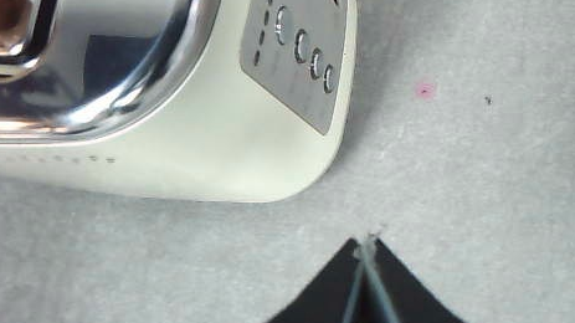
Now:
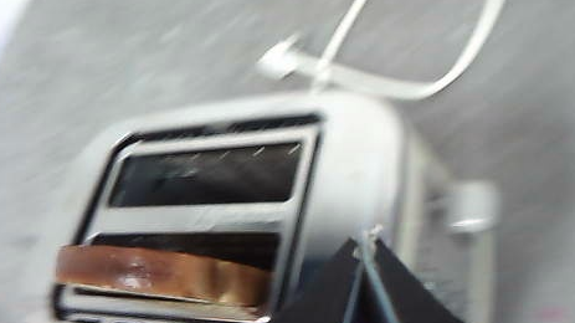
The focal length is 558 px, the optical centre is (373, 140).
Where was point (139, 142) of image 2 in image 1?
out of view
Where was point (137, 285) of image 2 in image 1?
out of view
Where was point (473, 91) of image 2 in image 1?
out of view
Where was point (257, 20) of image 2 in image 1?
out of view
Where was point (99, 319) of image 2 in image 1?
out of view
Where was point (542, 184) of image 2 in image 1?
out of view
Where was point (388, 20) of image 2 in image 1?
out of view
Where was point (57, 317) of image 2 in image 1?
out of view
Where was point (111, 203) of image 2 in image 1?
out of view
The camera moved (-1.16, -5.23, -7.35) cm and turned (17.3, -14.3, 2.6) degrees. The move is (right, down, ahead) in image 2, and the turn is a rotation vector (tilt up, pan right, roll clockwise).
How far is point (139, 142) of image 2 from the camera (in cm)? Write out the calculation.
Match in image 1: out of view, so can't triangulate
Depth by eye ~ 36.7 cm
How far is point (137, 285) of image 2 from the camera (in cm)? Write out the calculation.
Match in image 1: out of view, so can't triangulate
Depth by eye ~ 24.5 cm
